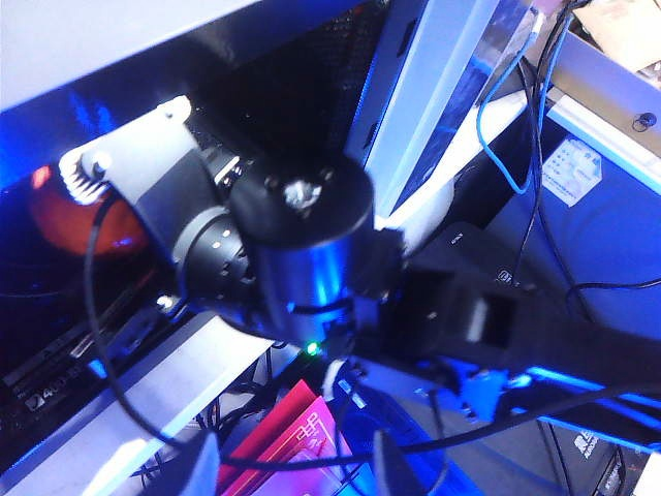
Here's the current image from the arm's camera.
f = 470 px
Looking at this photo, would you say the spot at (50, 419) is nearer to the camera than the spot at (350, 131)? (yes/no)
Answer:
yes
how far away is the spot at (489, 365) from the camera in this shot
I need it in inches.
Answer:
about 8.4 inches
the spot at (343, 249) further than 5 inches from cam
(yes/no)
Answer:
yes
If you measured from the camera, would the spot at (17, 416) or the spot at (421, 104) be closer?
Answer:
the spot at (17, 416)
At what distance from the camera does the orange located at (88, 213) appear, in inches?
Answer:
about 9.6 inches
